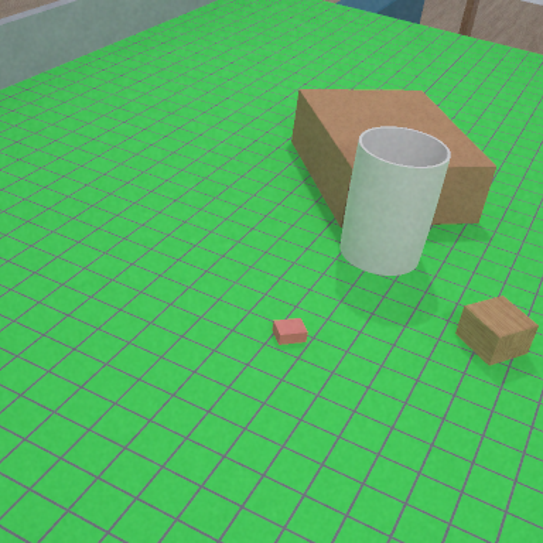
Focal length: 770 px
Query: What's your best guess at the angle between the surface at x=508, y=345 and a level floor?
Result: 90 deg
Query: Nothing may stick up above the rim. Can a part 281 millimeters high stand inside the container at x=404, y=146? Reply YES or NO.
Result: NO
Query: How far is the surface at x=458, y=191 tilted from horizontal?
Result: 90 deg
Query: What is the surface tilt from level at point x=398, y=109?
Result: 0 deg
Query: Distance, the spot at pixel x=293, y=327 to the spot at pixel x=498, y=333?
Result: 210 millimeters
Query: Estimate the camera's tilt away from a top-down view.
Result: 55 deg
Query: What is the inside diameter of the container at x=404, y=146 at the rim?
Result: 99 millimeters
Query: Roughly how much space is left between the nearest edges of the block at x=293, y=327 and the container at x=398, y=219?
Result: 146 millimeters
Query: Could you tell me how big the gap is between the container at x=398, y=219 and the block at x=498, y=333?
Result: 113 millimeters
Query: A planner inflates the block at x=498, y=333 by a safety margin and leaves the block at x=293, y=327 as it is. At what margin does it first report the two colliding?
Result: 170 millimeters
